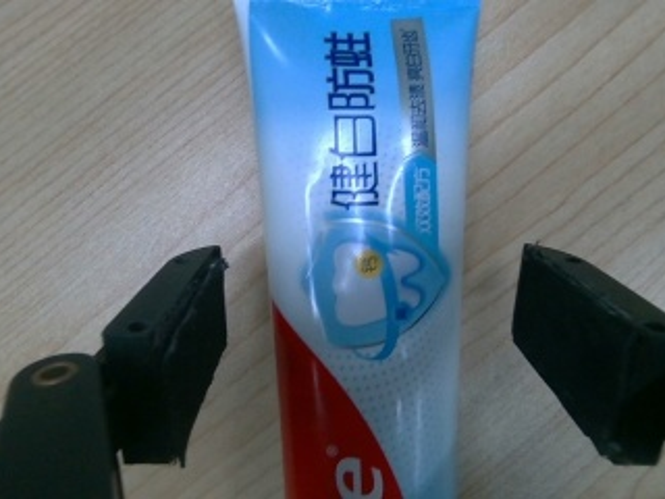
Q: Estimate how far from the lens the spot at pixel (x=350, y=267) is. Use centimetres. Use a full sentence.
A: The spot at pixel (x=350, y=267) sits 9.4cm from the camera.
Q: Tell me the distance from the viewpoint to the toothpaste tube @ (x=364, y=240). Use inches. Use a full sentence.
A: The camera sees the toothpaste tube @ (x=364, y=240) at a depth of 3.7in.
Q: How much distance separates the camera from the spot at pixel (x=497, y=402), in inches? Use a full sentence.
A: From the viewpoint of this photo, the spot at pixel (x=497, y=402) is 4.8in away.
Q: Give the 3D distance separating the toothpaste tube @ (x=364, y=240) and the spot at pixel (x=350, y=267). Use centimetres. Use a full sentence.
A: The distance of the toothpaste tube @ (x=364, y=240) from the spot at pixel (x=350, y=267) is about 0.6cm.
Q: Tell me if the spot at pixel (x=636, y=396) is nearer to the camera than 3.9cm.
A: no
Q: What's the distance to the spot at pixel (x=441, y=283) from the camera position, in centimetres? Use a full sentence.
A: The spot at pixel (x=441, y=283) lies at roughly 9.7cm from the camera.
